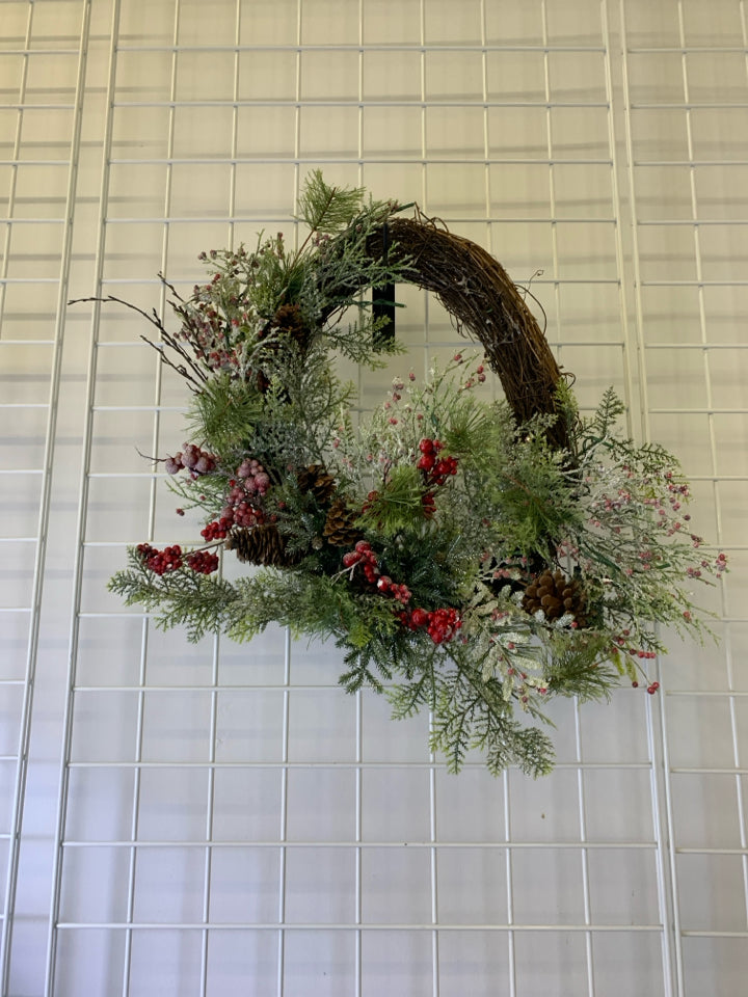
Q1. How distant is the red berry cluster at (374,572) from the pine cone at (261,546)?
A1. They're about 0.12 meters apart.

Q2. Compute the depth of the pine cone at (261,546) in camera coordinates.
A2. That's 1.13 meters.

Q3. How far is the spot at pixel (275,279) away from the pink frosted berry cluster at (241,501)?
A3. approx 0.25 meters

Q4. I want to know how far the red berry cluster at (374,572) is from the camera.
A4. I'd estimate 1.12 meters.

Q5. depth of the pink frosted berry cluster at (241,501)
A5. The camera is 1.13 meters from the pink frosted berry cluster at (241,501).

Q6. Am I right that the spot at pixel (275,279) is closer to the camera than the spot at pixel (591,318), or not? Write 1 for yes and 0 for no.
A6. 1

